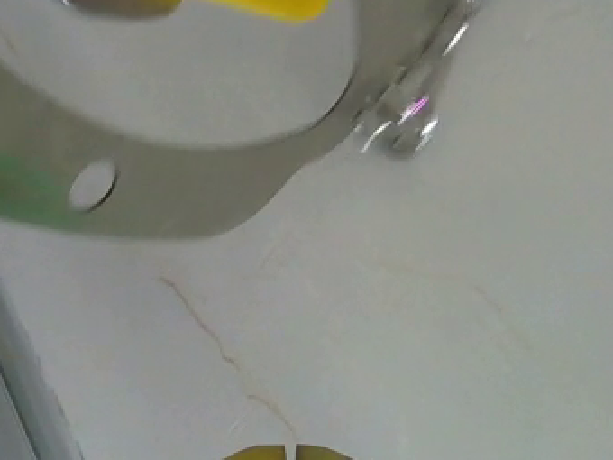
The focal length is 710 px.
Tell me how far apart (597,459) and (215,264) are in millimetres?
117

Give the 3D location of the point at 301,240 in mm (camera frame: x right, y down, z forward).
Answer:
(-1, 3, 205)

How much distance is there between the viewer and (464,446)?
178 mm

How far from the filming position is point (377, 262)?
0.634 ft

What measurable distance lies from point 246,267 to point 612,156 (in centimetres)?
10.4

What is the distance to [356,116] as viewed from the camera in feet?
0.65

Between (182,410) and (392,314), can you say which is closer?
(392,314)

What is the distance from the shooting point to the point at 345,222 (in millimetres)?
198

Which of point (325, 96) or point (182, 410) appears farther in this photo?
point (182, 410)

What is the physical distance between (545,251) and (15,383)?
193 mm

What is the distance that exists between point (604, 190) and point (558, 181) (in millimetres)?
11

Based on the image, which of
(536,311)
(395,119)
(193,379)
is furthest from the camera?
(193,379)

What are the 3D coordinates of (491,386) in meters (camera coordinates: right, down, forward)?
(0.046, 0.039, 0.176)

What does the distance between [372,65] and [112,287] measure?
11.5cm

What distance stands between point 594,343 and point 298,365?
7.9 cm

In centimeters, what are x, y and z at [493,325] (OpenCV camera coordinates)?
(4.6, 2.4, 17.7)

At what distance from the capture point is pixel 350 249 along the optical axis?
0.646ft

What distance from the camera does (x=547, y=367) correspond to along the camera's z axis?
0.560 ft

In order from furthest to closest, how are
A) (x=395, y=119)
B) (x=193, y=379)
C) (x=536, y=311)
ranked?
1. (x=193, y=379)
2. (x=395, y=119)
3. (x=536, y=311)

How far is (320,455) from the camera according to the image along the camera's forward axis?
8.7cm

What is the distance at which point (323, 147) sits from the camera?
0.20 metres

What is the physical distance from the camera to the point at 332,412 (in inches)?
7.70

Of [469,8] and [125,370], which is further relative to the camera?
[125,370]
